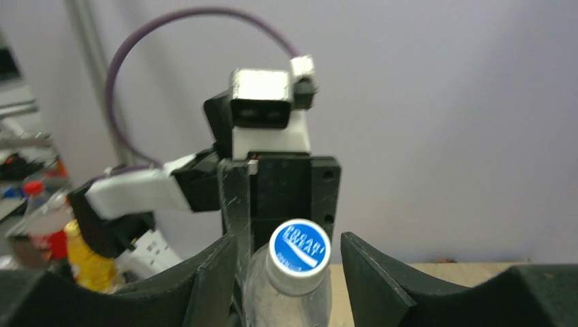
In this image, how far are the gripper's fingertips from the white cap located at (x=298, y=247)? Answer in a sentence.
I'd put it at 0.3 inches.
